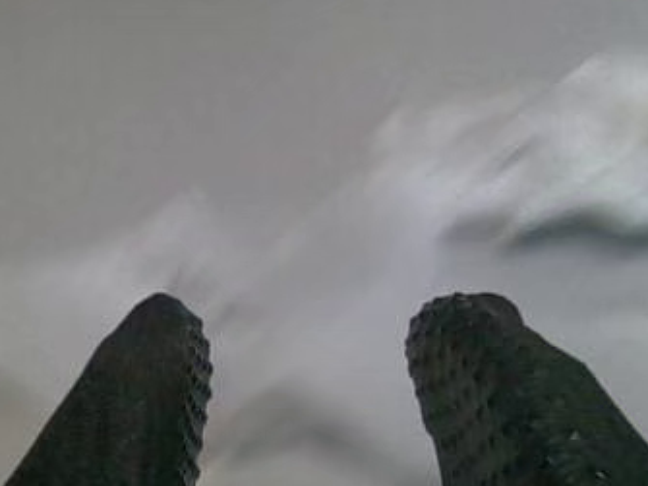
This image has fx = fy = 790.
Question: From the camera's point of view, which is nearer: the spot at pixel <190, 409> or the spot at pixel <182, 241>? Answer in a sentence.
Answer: The spot at pixel <190, 409> is in front.

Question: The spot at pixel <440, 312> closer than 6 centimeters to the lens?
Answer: Nope.

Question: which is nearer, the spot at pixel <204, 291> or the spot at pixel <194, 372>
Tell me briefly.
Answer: The spot at pixel <194, 372>, it seems.

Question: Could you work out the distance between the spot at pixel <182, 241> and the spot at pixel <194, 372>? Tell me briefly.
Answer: About 15.9 centimeters.

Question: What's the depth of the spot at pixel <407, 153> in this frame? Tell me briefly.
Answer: 24.8 centimeters from the camera.

